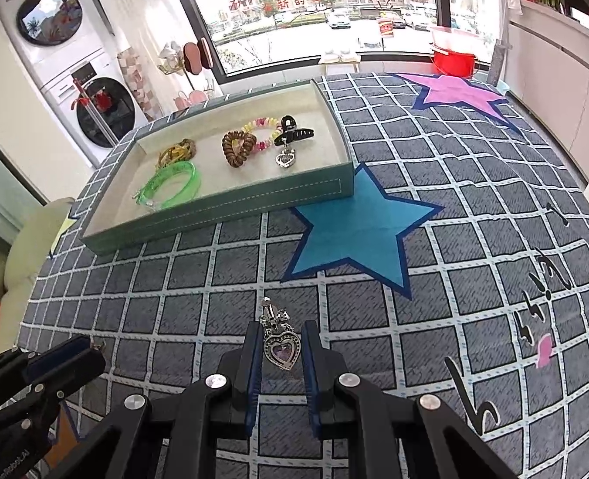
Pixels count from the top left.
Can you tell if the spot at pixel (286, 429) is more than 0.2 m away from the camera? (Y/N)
N
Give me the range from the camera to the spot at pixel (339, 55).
1.458 m, roughly.
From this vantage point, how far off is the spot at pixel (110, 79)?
1.191 m or so.
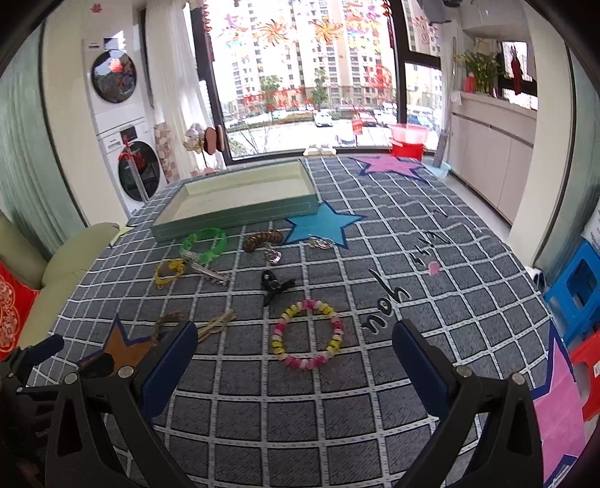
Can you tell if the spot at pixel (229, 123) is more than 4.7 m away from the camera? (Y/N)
N
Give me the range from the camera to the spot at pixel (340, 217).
0.348 m, roughly.
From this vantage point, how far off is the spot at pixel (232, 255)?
0.305 m or so.
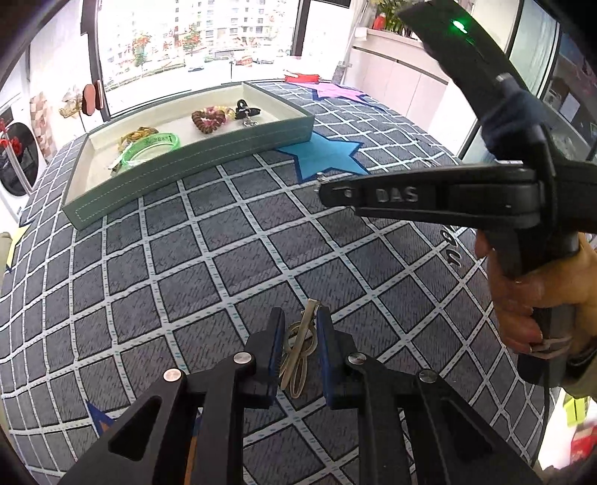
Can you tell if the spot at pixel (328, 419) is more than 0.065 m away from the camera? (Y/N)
Y
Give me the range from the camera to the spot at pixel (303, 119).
0.229 m, roughly.
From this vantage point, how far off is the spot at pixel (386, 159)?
0.264 m or so.
